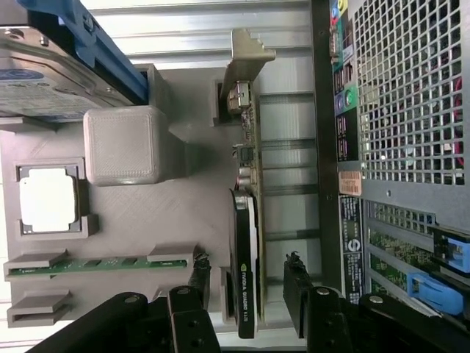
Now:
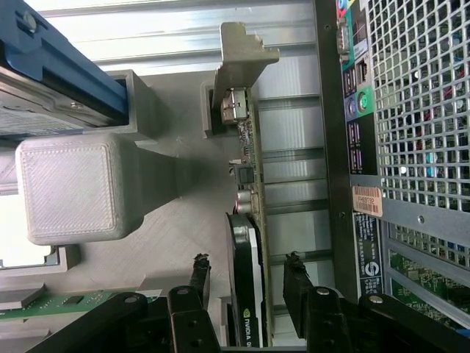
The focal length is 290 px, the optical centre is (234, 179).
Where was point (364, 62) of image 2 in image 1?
[350, 64]
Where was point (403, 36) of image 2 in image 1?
[379, 43]
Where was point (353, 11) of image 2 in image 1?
[343, 20]
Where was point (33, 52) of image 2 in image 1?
[90, 46]
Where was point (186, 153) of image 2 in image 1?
[195, 139]
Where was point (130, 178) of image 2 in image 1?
[163, 140]
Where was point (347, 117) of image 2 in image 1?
[336, 111]
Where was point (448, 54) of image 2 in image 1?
[409, 59]
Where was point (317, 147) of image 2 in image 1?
[310, 138]
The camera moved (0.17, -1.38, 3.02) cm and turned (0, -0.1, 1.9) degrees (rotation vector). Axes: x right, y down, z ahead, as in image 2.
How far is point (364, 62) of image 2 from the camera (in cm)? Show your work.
Same point in image 1: (350, 64)
Lens distortion: small
Without the rotation = (350, 64) rotated by (0, 0.1, -1.9) degrees = (347, 60)
Parallax in x = 347 − 364 = -17 px
Pixels from centre = 347 − 234 = 113 px
Depth = (focal length × move right − pixels from centre × move ahead) ÷ parallax = (290 × 0.17 − 113 × 3.02) ÷ (-17) = (49.3 − 341.26) ÷ (-17) = -291.96 ÷ (-17) = 17.2 cm
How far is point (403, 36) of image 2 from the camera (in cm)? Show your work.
Same point in image 1: (379, 43)
Lens distortion: small
Without the rotation = (379, 43) rotated by (0, 0.1, -1.9) degrees = (375, 38)
Parallax in x = 375 − 403 = -28 px
Pixels from centre = 375 − 234 = 141 px
Depth = (focal length × move right − pixels from centre × move ahead) ÷ parallax = (290 × 0.17 − 141 × 3.02) ÷ (-28) = (49.3 − 425.82) ÷ (-28) = -376.52 ÷ (-28) = 13.4 cm
